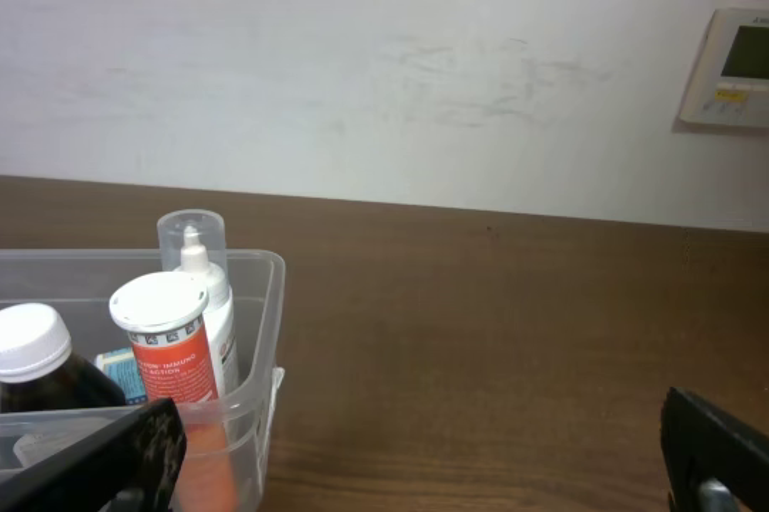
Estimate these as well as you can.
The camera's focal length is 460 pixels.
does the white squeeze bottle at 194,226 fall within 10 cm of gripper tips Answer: no
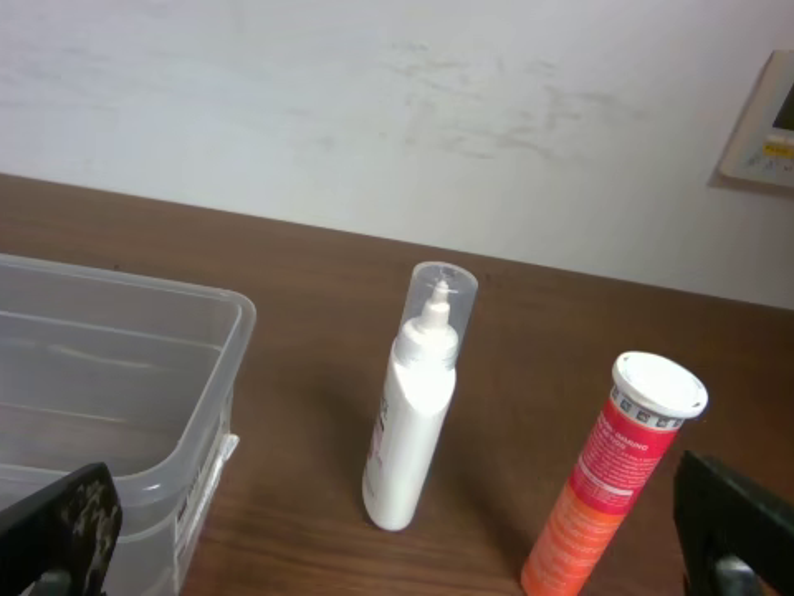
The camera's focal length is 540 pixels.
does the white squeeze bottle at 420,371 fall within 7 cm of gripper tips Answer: no
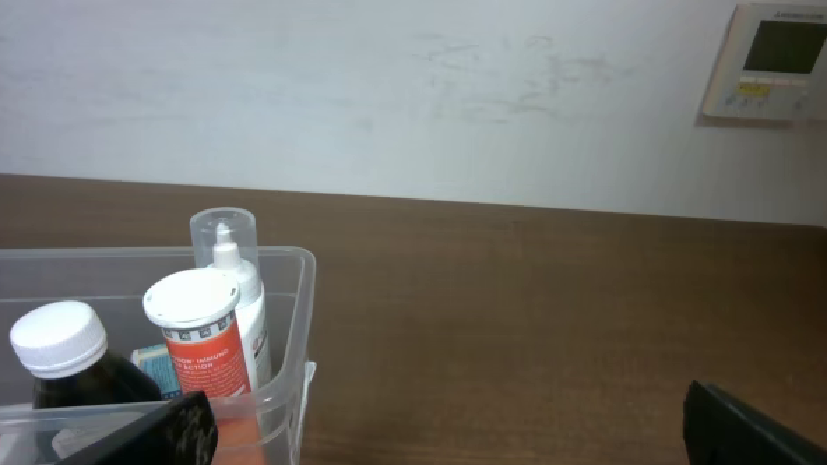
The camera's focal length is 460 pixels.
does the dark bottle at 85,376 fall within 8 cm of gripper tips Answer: no
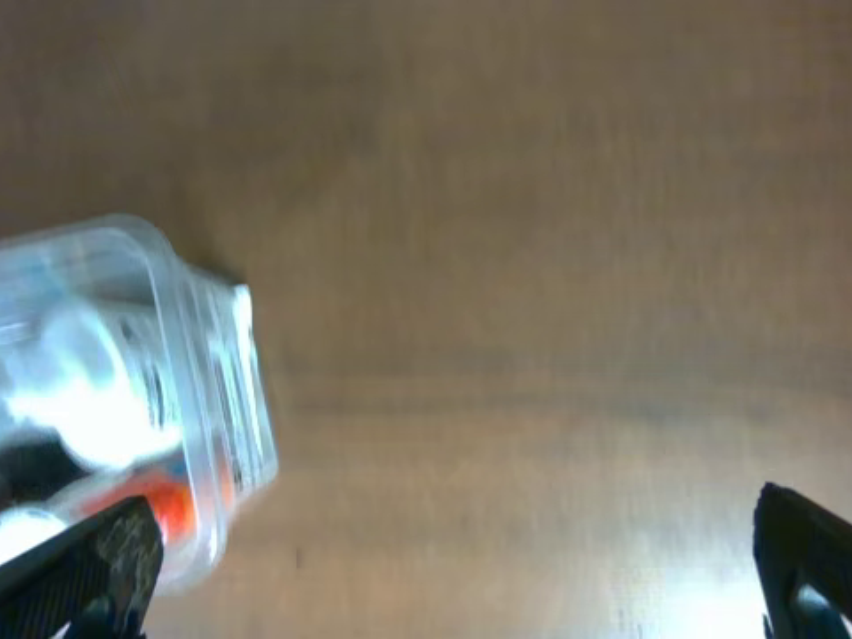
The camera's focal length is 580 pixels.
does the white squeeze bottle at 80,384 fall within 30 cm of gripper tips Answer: yes
